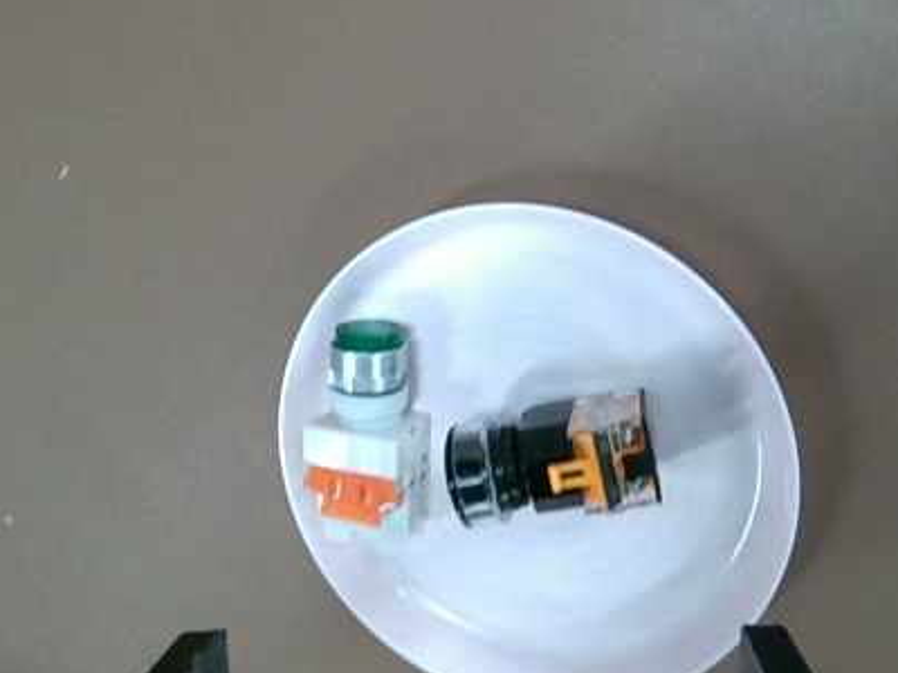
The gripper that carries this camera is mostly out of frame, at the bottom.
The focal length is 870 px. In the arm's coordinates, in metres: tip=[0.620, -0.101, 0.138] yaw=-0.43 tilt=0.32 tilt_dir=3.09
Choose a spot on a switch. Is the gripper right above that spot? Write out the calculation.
Switch: at (553, 456)
Where the gripper would land: (607, 440)
Error right in the picture ≈ -0.018 m
Error up in the picture ≈ -0.007 m
Picture right, in the arm's axes = (cos(yaw), sin(yaw)) = (cos(-0.43), sin(-0.43)) = (0.909, -0.417)
Picture up, in the arm's axes = (-sin(yaw), cos(yaw)) = (0.417, 0.909)
Move = error right · picture right + error up · picture up = -0.018 · (0.909, -0.417) + (-0.007) · (0.417, 0.909) = (-0.019, 0.001) m
New position = tip + move = (0.620, -0.101) + (-0.019, 0.001) = (0.601, -0.100) m
Distance to move = √((-0.019)² + 0.001²) = 0.019 m
Lined up (within 0.02 m)? 0.019 < 0.02, so yes
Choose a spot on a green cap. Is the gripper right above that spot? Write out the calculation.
Green cap: at (369, 337)
Where the gripper would land: (607, 440)
Error right in the picture ≈ -0.086 m
Error up in the picture ≈ 0.024 m
Picture right, in the arm's axes = (cos(yaw), sin(yaw)) = (cos(-0.43), sin(-0.43)) = (0.909, -0.417)
Picture up, in the arm's axes = (-sin(yaw), cos(yaw)) = (0.417, 0.909)
Move = error right · picture right + error up · picture up = -0.086 · (0.909, -0.417) + 0.024 · (0.417, 0.909) = (-0.068, 0.058) m
New position = tip + move = (0.620, -0.101) + (-0.068, 0.058) = (0.552, -0.043) m
Distance to move = √((-0.068)² + 0.058²) = 0.089 m
Lined up (within 0.02 m)? 0.089 ≥ 0.02, so no
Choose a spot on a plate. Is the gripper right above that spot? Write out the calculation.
Plate: at (557, 615)
Where the gripper would land: (607, 440)
Error right in the picture ≈ -0.027 m
Error up in the picture ≈ -0.086 m
Picture right, in the arm's axes = (cos(yaw), sin(yaw)) = (cos(-0.43), sin(-0.43)) = (0.909, -0.417)
Picture up, in the arm's axes = (-sin(yaw), cos(yaw)) = (0.417, 0.909)
Move = error right · picture right + error up · picture up = -0.027 · (0.909, -0.417) + (-0.086) · (0.417, 0.909) = (-0.060, -0.067) m
New position = tip + move = (0.620, -0.101) + (-0.060, -0.067) = (0.560, -0.168) m
Distance to move = √((-0.060)² + (-0.067)²) = 0.090 m
Lined up (within 0.02 m)? 0.090 ≥ 0.02, so no
